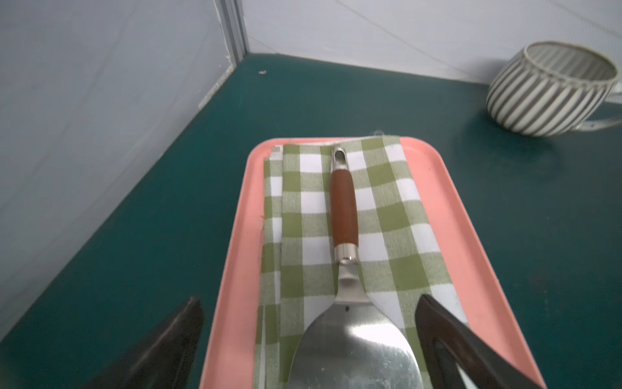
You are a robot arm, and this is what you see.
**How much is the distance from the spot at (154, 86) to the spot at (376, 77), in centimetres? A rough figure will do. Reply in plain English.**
Straight-line distance, the spot at (154, 86) to the spot at (376, 77): 34 centimeters.

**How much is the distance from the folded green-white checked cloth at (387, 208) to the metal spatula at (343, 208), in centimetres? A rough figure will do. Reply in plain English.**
Straight-line distance, the folded green-white checked cloth at (387, 208) to the metal spatula at (343, 208): 5 centimeters.

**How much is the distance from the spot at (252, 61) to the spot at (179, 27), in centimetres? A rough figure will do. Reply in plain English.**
Straight-line distance, the spot at (252, 61) to the spot at (179, 27): 13 centimeters.

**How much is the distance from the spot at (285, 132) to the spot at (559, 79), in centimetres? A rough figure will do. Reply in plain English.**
Straight-line distance, the spot at (285, 132) to the spot at (559, 79): 30 centimeters.

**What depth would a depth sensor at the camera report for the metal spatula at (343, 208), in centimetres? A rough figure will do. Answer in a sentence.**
The depth at the metal spatula at (343, 208) is 19 centimeters.

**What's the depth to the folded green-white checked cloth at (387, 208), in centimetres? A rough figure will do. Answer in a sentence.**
The depth of the folded green-white checked cloth at (387, 208) is 21 centimeters.

